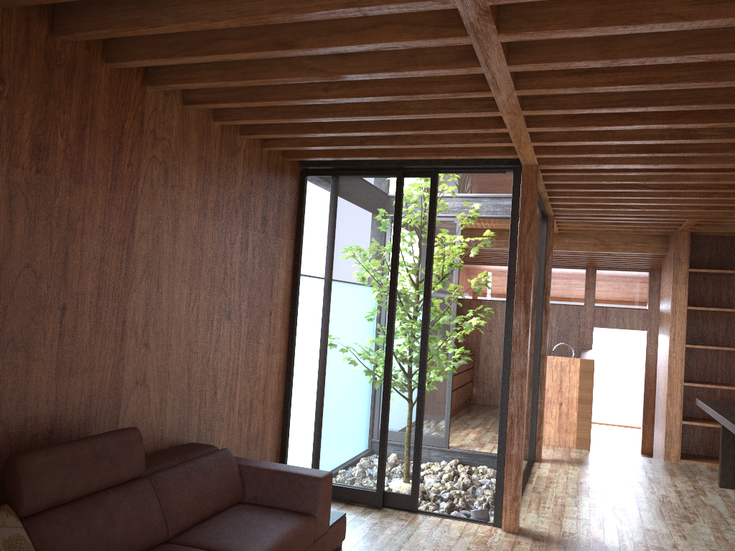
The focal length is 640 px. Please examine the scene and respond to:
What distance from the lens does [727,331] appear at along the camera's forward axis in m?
6.57

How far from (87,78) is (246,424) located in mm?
2253

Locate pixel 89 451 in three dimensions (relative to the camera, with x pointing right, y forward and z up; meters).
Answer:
(-1.10, 2.42, -0.66)

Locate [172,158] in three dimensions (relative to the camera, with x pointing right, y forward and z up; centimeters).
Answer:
(-102, 317, 60)

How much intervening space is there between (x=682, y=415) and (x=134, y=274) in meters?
5.87

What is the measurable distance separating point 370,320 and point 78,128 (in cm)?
228

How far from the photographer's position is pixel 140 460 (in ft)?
8.76

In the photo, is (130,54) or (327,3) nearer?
(327,3)

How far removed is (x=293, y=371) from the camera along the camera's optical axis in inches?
177

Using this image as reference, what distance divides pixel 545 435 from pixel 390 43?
5.35m

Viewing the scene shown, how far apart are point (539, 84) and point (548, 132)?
0.84 meters

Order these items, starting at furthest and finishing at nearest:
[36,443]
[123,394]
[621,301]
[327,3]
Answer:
1. [621,301]
2. [123,394]
3. [36,443]
4. [327,3]

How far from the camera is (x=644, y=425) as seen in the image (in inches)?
342

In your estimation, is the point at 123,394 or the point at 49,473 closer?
the point at 49,473

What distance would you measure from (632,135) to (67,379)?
2953 mm

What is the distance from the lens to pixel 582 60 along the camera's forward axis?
2363 millimetres

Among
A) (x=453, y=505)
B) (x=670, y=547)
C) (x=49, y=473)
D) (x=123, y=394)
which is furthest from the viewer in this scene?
(x=453, y=505)

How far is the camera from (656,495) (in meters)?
5.00

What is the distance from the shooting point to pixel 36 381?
245 centimetres

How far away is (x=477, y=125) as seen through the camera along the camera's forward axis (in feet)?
10.9

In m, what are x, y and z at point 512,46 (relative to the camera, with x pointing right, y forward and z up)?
(0.52, 2.45, 0.90)

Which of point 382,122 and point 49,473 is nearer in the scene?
point 49,473

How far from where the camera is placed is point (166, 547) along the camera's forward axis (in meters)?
2.56
